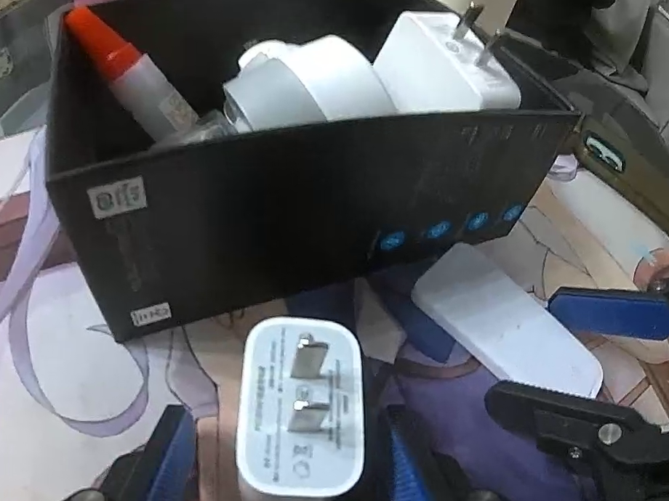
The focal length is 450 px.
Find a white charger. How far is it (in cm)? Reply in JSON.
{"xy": [302, 405], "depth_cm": 9.4}
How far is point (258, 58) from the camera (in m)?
0.131
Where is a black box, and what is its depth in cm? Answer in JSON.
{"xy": [185, 234], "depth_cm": 11.2}
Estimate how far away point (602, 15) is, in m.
0.513
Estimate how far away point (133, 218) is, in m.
0.100
